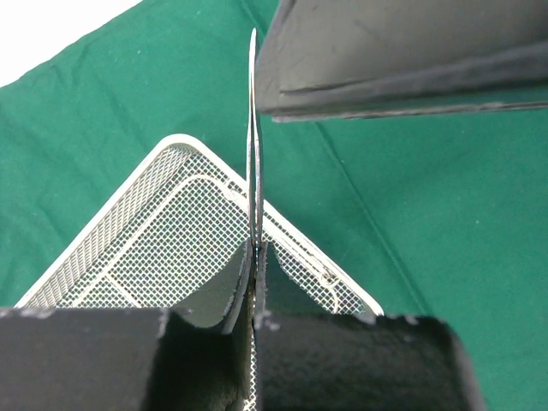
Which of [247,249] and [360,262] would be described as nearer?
[247,249]

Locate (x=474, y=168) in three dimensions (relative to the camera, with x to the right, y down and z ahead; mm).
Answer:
(203, -41, 335)

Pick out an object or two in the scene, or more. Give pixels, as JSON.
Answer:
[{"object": "thin flat metal instrument", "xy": [253, 154]}]

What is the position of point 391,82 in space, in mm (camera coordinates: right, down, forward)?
(19, -20, 54)

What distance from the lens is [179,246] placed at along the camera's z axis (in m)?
0.353

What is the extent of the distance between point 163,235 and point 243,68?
191 mm

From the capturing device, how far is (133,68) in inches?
13.92

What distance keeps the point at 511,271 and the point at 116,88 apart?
1.472 ft

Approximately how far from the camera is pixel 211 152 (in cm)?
28.2

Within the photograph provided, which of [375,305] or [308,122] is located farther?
[308,122]

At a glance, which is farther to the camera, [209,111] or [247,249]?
[209,111]

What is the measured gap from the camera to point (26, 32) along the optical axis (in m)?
0.360

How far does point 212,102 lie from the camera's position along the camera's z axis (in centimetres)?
34.9

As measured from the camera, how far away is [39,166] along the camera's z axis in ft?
1.188

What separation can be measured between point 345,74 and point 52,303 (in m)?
0.397

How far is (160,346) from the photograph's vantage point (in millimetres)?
32

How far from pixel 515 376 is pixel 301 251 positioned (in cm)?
25.0

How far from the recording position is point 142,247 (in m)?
0.356
